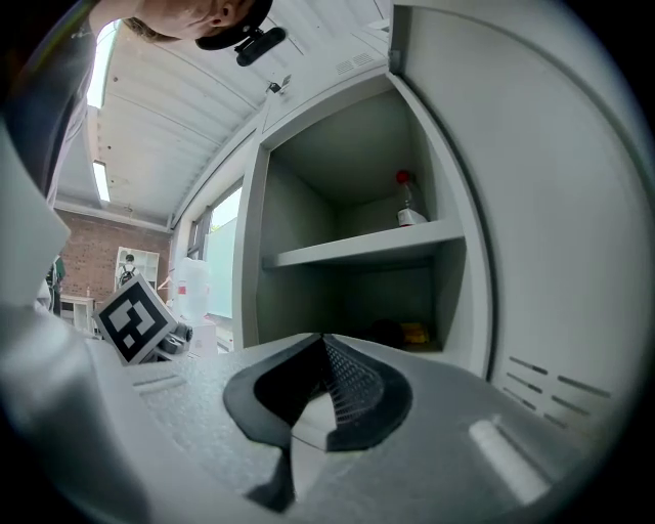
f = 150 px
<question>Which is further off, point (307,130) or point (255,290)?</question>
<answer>point (307,130)</answer>
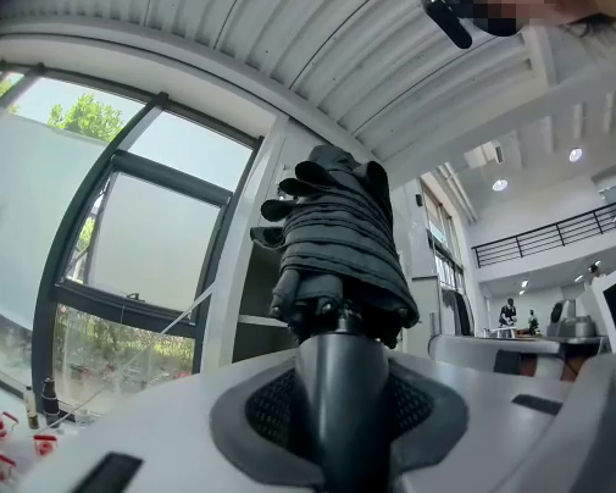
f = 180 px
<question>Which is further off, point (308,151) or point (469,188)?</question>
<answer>point (469,188)</answer>
